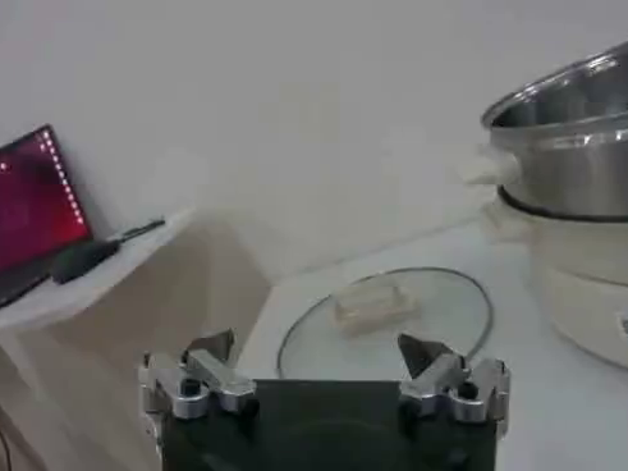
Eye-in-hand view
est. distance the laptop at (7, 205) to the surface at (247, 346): 614 mm
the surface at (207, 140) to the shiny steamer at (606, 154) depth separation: 506 mm
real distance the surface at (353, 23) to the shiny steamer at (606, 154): 503 mm
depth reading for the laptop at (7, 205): 847 mm
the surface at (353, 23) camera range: 665 mm
